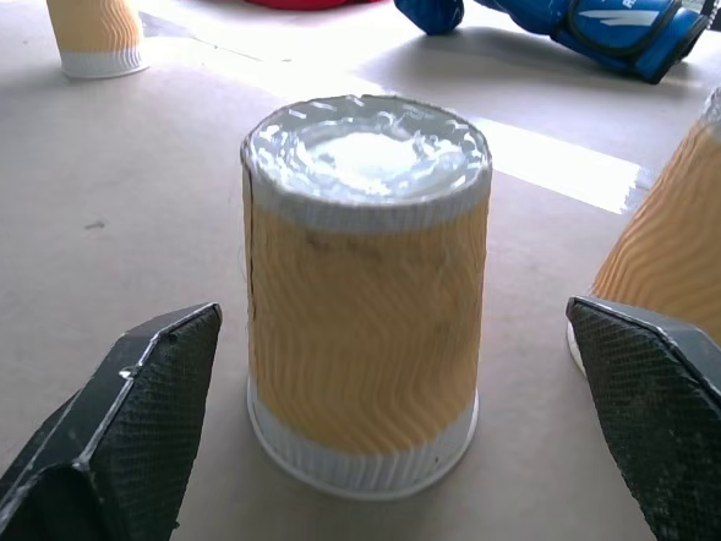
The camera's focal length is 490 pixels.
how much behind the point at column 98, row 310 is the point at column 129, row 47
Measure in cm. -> about 19.7 centimeters
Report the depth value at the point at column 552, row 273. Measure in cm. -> about 20.3 centimeters
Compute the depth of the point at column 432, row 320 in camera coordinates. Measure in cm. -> about 10.6 centimeters
